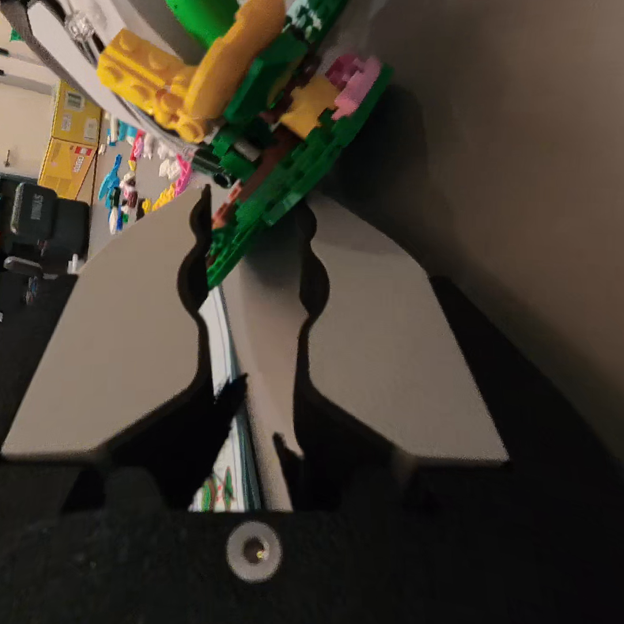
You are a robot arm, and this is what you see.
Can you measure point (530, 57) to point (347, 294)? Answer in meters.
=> 0.064 meters
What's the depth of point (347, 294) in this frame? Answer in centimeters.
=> 9.2 centimeters
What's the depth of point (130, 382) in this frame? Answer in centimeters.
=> 7.2 centimeters
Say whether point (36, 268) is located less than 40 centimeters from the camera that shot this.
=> no
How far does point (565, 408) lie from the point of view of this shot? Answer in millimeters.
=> 79 millimeters
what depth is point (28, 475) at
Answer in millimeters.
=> 60 millimeters
